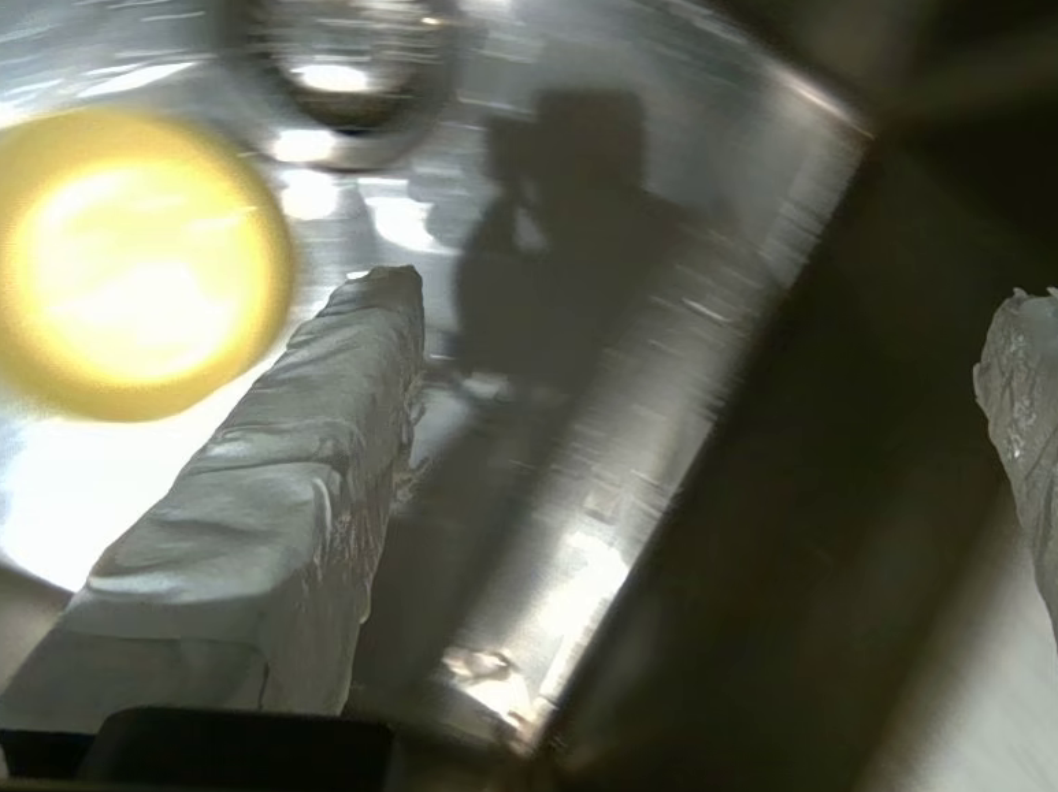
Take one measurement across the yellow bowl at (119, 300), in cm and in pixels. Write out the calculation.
Physical size: about 13.3 cm
Edges: (119, 108), (119, 421)
Size in the image = 421 - 108 = 313 px
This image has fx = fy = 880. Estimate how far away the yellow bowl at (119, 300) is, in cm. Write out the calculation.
Depth = focal length * physical size / size in the image = 880 * 13.3 / 313 = 37.4 cm
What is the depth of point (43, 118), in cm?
36.2
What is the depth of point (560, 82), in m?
0.421
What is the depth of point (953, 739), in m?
0.259
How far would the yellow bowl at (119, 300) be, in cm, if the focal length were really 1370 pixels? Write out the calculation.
Depth = focal length * physical size / size in the image = 1370 * 13.3 / 313 = 58.2 cm
